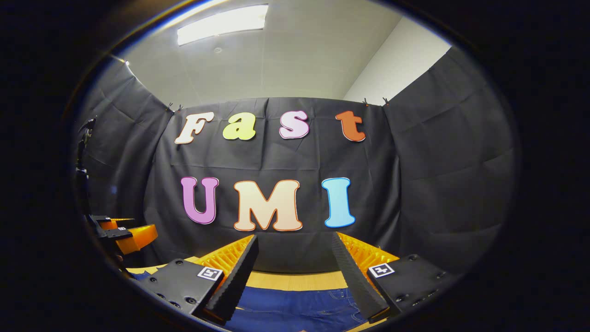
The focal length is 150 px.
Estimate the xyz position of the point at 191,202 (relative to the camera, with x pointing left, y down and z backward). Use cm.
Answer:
(56.5, 20.3, -64.1)

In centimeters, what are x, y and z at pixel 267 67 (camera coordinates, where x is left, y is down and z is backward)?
(32.9, -138.5, -132.1)

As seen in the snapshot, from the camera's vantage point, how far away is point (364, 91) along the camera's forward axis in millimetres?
1363

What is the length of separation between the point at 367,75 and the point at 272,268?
223.1cm

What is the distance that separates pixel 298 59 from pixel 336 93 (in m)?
0.873

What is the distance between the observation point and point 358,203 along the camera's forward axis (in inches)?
27.30

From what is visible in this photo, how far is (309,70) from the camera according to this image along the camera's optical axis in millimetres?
1430

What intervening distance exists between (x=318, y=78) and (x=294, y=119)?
1.301 metres

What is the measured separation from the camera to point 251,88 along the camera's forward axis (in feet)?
5.470

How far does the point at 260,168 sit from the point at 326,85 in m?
1.767

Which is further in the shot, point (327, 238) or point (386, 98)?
point (386, 98)

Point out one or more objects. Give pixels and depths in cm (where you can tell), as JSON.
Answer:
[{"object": "jeans", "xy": [299, 309]}, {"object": "wooden table", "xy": [295, 279], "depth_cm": 53.8}]

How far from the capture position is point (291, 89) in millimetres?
1775

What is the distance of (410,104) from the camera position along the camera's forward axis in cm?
65.6

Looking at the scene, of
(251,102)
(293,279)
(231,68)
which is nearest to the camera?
(293,279)

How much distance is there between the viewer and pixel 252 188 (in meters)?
0.693

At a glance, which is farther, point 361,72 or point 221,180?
point 361,72

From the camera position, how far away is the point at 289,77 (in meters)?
1.538
